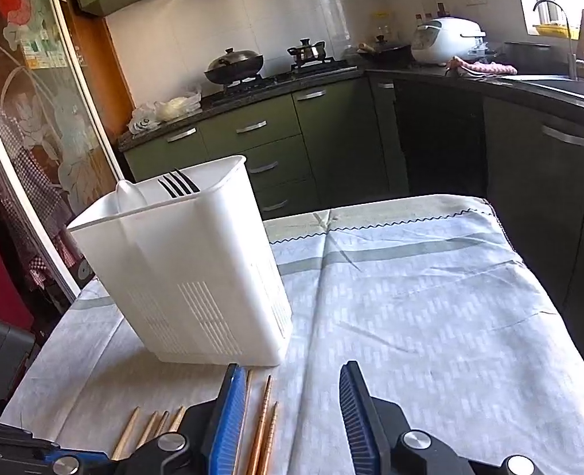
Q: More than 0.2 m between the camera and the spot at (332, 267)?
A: Yes.
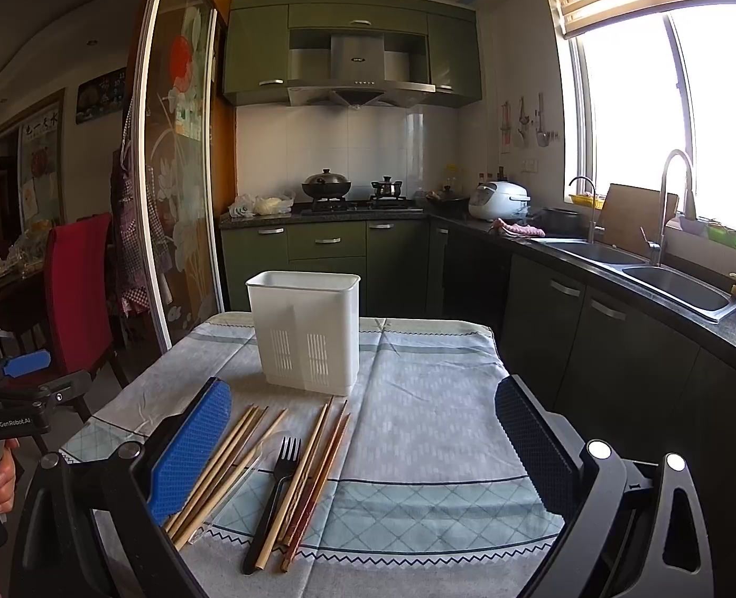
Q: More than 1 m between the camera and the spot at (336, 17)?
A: Yes.
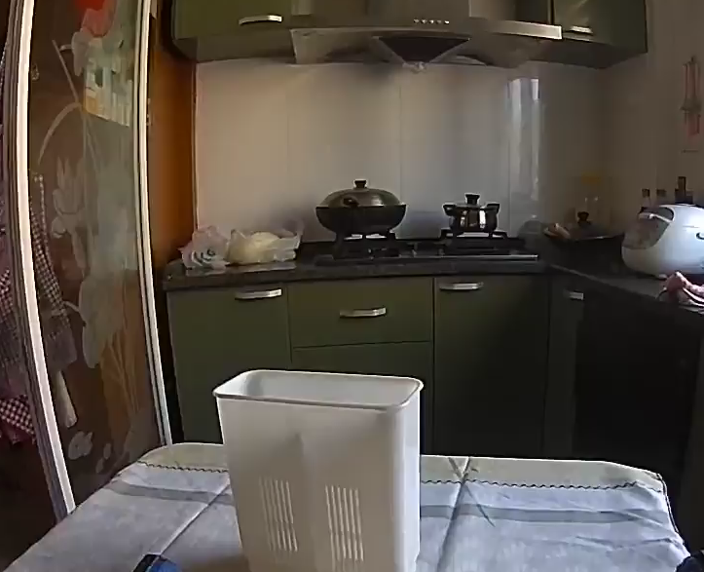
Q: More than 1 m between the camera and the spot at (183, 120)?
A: Yes.
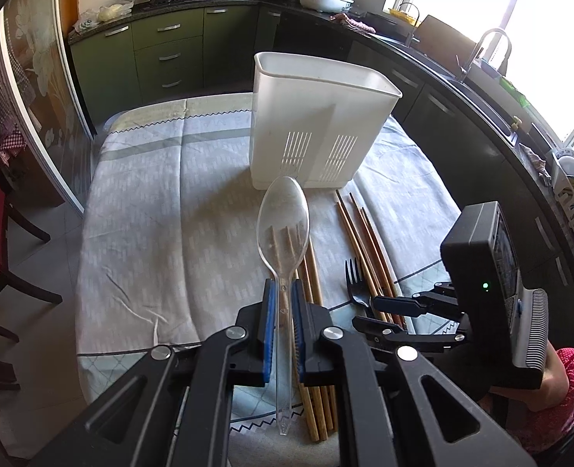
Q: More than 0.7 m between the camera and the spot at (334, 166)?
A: No.
